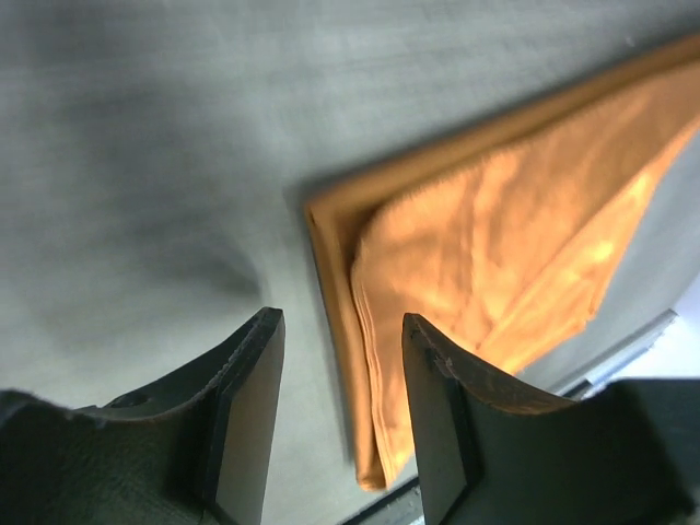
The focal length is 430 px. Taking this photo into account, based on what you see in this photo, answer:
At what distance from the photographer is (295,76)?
0.365 ft

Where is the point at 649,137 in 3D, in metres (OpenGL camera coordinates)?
(0.160, 0.069, -0.228)

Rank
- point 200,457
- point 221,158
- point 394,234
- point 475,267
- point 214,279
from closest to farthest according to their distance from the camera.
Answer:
1. point 200,457
2. point 221,158
3. point 214,279
4. point 394,234
5. point 475,267

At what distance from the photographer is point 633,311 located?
0.478 meters

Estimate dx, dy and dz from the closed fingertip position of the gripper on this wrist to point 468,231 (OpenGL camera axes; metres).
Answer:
(0.056, 0.033, -0.044)

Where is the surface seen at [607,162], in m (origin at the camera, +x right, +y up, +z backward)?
(0.135, 0.054, -0.223)

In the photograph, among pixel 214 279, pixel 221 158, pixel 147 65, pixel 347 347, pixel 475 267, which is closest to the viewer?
pixel 147 65

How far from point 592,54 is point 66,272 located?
0.654ft

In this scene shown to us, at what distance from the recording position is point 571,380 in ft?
1.696

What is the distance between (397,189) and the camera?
150 mm

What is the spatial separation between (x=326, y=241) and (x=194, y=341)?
58mm

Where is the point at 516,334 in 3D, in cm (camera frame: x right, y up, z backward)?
(12.0, -5.0, -31.0)

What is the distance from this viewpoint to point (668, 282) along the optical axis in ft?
1.605

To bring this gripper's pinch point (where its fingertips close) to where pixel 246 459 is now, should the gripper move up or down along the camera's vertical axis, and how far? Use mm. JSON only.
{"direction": "down", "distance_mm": 25}

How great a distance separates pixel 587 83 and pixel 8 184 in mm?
200

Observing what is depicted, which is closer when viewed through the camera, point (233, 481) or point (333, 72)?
point (233, 481)

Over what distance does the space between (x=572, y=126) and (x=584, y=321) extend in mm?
248

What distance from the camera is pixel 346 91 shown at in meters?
0.122

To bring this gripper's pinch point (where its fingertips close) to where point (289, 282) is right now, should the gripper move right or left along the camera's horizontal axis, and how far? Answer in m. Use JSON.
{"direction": "left", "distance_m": 0.019}

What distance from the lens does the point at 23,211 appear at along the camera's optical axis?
0.316 feet

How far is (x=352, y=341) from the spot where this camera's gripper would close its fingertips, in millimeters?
35

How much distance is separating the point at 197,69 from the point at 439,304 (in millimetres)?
155

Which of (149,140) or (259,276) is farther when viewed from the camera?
(259,276)

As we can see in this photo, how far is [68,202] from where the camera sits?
3.94 inches

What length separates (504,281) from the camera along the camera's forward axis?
0.246m

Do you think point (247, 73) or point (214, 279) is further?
point (214, 279)

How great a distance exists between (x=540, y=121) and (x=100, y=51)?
15.4cm
